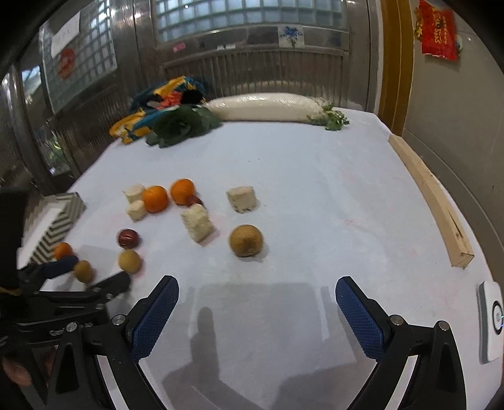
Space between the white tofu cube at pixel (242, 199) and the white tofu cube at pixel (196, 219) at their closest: 3.0 centimeters
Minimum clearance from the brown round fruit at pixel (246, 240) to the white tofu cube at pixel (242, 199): 4.1 centimeters
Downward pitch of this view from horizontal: 42°
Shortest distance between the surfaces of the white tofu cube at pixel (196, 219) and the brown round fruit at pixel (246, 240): 2.7 centimeters
